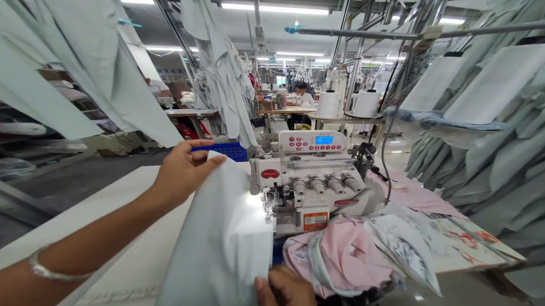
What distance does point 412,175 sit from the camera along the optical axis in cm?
71.8

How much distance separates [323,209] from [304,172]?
0.379 ft

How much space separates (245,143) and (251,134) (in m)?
0.097

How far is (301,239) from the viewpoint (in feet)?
1.005

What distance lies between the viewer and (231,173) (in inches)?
11.74

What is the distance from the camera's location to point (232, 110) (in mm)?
947

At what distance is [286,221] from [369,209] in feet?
0.717

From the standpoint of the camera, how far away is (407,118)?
1.115 feet

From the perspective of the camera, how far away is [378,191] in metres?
0.325

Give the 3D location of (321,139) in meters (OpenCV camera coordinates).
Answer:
(0.111, -0.042, 0.323)

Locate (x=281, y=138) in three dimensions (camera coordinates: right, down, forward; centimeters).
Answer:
(2.1, -4.2, 32.6)

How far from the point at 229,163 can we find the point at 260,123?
6.930 ft

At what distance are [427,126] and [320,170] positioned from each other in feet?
0.926

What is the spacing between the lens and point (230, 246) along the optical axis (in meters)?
0.262

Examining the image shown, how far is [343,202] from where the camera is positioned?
30.9 cm

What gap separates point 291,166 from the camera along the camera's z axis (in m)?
0.299

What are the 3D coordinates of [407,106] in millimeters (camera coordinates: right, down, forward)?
(393, -182, 371)
